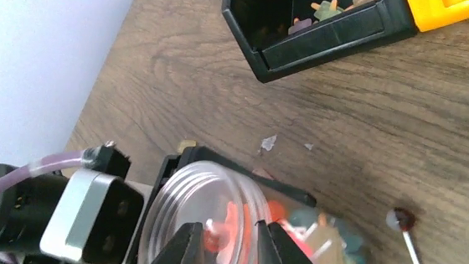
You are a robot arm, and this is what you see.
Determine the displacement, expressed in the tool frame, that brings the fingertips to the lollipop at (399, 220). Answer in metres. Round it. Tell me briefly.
Move 0.09m to the right, 0.05m down and 0.07m forward.
